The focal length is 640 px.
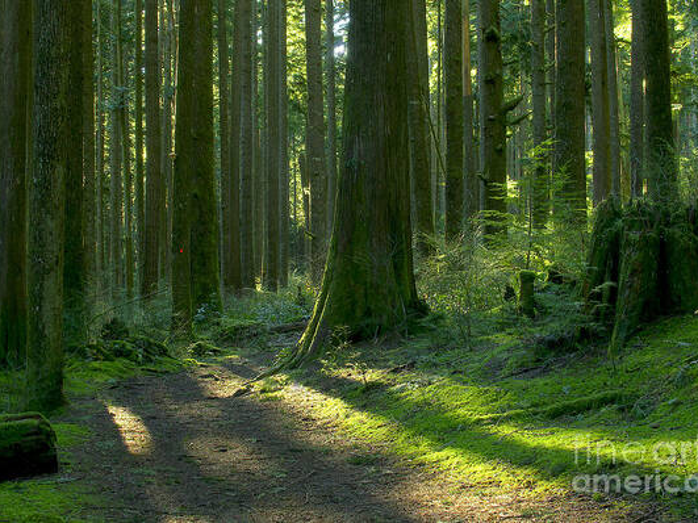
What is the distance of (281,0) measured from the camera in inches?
1058

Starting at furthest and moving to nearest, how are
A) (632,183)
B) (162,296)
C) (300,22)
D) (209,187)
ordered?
1. (300,22)
2. (162,296)
3. (209,187)
4. (632,183)

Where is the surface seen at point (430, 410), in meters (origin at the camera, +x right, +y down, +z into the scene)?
(0.73, 1.33, 5.74)

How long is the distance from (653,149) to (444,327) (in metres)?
4.07

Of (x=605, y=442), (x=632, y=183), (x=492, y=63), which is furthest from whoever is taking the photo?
(x=492, y=63)

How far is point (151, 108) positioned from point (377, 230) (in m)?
12.3

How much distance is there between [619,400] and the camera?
4.43 m

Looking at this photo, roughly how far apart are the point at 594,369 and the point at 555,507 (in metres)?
1.92

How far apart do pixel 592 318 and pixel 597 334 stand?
15cm

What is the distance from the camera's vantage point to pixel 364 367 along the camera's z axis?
23.6ft

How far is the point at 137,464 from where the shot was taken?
17.9 feet

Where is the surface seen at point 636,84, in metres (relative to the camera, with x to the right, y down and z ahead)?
(7.47, -4.59, 16.79)

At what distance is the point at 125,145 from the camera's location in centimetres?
2683

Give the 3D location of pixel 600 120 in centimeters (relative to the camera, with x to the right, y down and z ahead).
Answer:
(683, -384, 1758)

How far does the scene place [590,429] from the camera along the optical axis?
4126 mm

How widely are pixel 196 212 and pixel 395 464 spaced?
35.2 ft

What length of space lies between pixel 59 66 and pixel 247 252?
1651 cm

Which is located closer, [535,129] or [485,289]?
[485,289]

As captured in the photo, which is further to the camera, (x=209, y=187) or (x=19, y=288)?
(x=209, y=187)

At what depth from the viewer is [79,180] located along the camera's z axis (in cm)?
959

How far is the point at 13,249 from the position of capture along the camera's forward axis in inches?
354

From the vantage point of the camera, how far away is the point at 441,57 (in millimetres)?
31996
